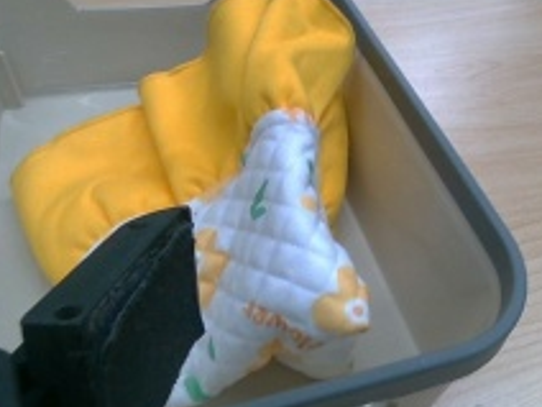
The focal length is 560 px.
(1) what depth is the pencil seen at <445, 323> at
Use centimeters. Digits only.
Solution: Not in the image.
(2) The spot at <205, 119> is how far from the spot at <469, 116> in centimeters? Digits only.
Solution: 20.0
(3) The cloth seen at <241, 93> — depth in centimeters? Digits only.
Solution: 22.8
